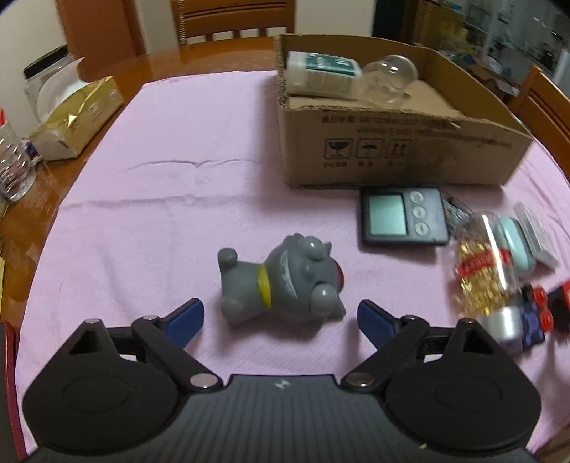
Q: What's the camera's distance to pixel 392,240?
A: Around 18 cm
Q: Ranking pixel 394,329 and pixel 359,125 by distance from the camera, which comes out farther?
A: Pixel 359,125
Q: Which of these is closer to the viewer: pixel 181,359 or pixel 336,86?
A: Pixel 181,359
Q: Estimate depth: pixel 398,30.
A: Around 256 cm
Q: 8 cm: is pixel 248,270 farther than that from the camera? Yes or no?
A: Yes
